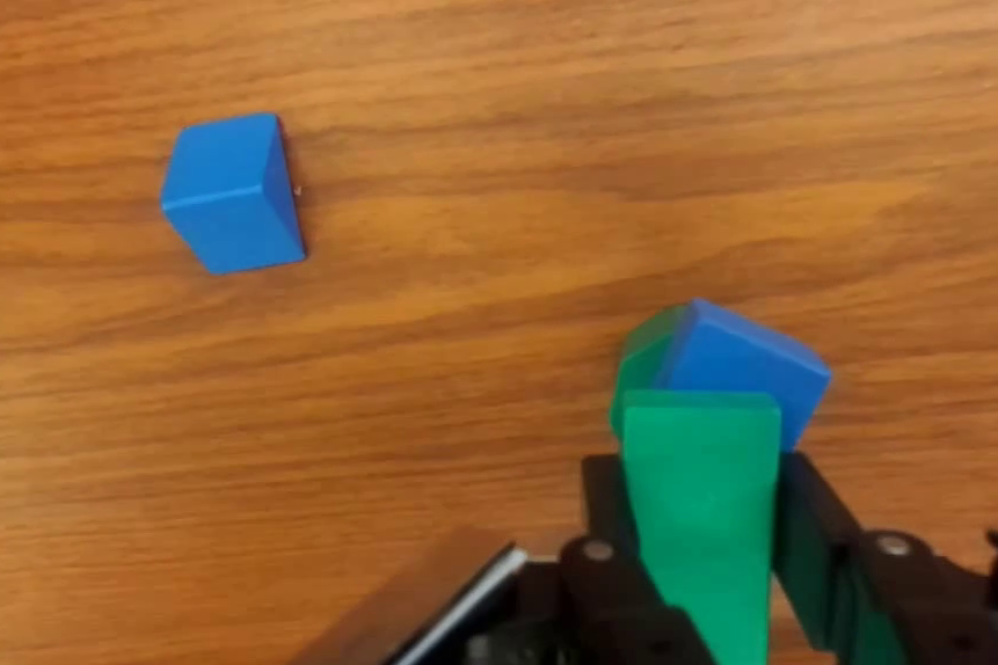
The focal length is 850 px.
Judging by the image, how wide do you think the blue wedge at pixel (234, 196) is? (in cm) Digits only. 3.4
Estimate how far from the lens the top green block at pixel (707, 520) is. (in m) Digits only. 0.159
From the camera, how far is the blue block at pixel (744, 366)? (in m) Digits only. 0.175
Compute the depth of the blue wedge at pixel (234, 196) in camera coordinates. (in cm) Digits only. 22.1
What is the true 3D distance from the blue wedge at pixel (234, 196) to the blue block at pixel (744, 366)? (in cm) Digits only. 14.0
